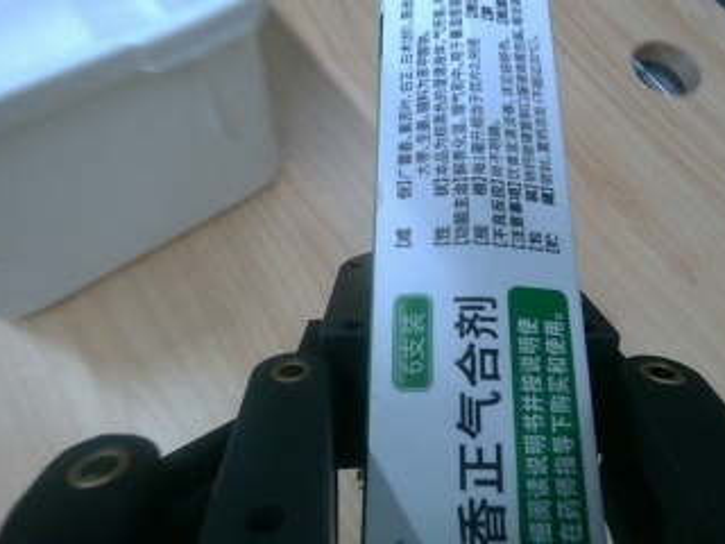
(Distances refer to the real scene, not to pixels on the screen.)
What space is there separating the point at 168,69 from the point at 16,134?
0.051 m

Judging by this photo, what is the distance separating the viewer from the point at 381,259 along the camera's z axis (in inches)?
2.92

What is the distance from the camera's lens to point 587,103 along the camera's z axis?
0.312m

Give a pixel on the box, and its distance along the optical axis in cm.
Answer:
(474, 171), 7.7 cm

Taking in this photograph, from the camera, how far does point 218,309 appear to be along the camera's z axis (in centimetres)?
25.5

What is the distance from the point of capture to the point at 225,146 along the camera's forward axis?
22.4 cm

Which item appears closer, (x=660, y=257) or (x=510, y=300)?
(x=510, y=300)

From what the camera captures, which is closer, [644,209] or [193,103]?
[193,103]

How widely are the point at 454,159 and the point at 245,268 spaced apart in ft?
0.660

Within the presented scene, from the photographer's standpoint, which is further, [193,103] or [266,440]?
[193,103]

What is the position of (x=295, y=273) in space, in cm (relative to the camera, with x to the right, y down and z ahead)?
(-3.5, 0.1, 26.3)

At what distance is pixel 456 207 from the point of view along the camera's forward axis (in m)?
0.075

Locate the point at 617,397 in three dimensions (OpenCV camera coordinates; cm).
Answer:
(3.8, 1.9, 7.0)

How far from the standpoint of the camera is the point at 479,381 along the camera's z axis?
6.7 centimetres

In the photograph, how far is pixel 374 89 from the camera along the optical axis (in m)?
0.310

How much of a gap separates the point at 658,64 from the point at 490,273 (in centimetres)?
35.2

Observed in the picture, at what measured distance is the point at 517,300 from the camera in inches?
2.77

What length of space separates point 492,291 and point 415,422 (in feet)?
0.071
